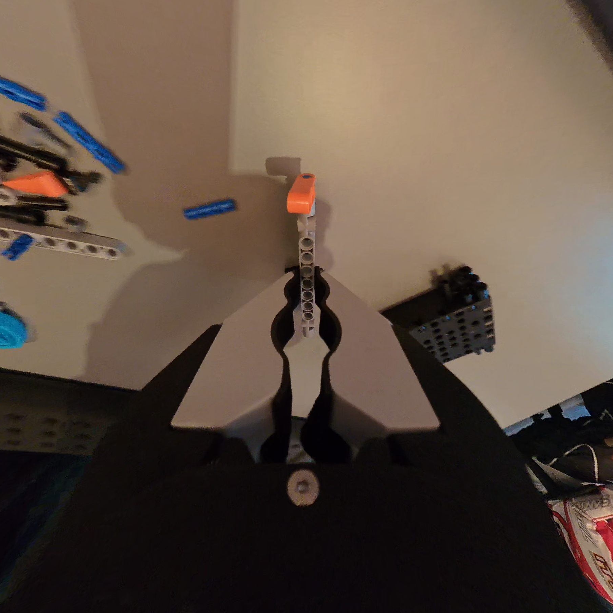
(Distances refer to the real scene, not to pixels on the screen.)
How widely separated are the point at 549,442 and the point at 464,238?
5.842ft

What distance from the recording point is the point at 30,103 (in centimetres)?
9.5

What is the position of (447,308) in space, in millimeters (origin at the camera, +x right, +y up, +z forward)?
(90, -1, 174)

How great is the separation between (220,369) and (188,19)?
115 millimetres

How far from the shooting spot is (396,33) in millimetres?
97

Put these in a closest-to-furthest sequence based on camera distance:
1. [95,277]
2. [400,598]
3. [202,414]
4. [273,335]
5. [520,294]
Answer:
[400,598] < [202,414] < [273,335] < [95,277] < [520,294]

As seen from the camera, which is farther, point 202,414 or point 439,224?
point 439,224

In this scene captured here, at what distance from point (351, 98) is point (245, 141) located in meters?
0.047

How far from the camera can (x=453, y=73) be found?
10.7 cm

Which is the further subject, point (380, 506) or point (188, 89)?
point (188, 89)

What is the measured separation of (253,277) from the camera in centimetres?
16.6

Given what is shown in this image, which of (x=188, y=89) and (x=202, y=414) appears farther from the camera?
(x=188, y=89)

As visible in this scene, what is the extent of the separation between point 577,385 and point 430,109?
0.384 meters

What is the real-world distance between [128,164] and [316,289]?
3.84 inches

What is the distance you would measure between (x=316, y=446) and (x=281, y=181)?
11.15 inches

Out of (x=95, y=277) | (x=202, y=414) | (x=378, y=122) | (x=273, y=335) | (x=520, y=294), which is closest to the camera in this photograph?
(x=202, y=414)

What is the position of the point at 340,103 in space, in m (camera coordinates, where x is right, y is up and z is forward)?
(0.014, 0.084, 0.110)

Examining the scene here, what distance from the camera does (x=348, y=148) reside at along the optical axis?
4.80 inches

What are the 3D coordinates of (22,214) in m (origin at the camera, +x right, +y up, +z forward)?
(-0.126, 0.041, 0.121)

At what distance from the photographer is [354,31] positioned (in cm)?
9.5

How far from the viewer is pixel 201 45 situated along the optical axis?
93mm

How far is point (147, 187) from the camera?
0.406 ft

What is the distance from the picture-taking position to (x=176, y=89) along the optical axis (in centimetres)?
10.1
